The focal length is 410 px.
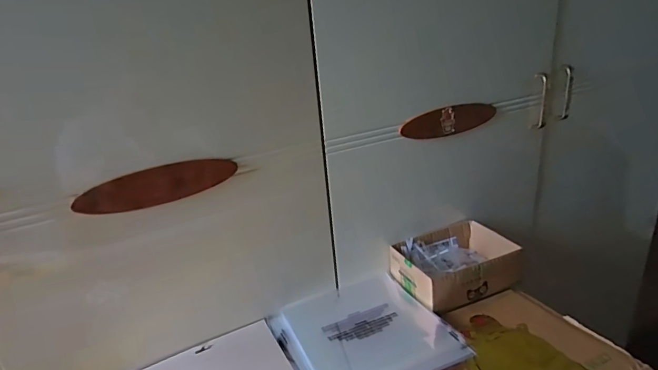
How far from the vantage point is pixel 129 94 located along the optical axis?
694 mm

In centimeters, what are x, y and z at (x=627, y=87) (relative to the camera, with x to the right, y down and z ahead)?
(73.5, -24.0, 101.1)

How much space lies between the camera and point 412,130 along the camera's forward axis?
67.4 centimetres

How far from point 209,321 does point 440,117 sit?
499 millimetres

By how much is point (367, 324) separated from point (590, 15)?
958 mm

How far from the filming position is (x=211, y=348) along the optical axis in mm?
607

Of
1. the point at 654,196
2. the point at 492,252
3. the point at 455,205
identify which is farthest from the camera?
the point at 654,196

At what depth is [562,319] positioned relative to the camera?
2.030ft

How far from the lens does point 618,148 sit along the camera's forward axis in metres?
1.084

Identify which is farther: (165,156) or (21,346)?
(165,156)

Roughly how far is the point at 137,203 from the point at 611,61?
1.128m

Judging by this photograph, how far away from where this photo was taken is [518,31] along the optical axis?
724 mm

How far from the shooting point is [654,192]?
108.9 cm

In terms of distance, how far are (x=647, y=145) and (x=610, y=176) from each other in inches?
4.70

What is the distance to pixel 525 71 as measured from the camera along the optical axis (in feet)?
2.452

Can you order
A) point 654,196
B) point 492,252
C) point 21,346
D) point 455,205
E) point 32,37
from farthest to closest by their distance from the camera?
point 654,196, point 455,205, point 492,252, point 32,37, point 21,346

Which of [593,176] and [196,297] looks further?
[593,176]

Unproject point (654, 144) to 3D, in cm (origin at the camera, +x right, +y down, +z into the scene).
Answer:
(81.4, -10.2, 102.8)

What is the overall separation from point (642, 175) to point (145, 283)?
1210mm

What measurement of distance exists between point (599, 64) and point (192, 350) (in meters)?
1.149

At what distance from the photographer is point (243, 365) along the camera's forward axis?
578 millimetres

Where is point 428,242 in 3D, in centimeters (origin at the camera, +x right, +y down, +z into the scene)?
(18.3, 10.6, 75.9)

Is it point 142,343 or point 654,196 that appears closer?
point 142,343
